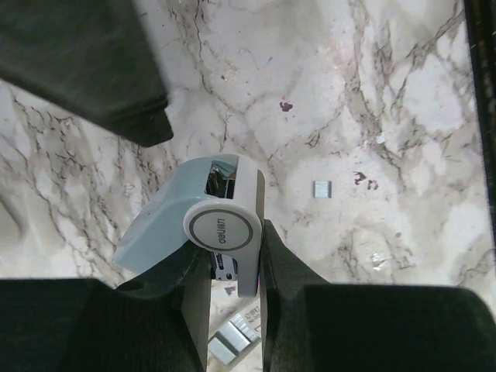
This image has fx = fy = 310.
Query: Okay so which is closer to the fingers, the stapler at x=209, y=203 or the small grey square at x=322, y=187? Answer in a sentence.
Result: Out of the stapler at x=209, y=203 and the small grey square at x=322, y=187, the TCP is closer to the stapler.
